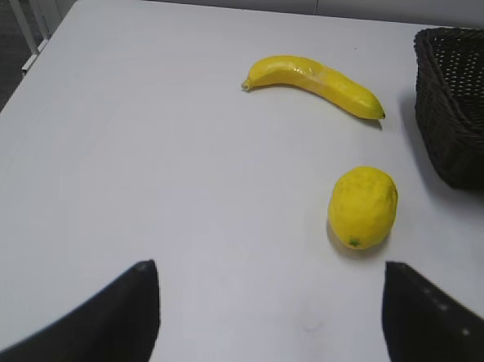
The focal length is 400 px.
Do we move right or left to line up with the lemon at pixel 363,205? right
if the hand moves 10 cm straight ahead, does it still fall short of the lemon at pixel 363,205
Return a boolean. true
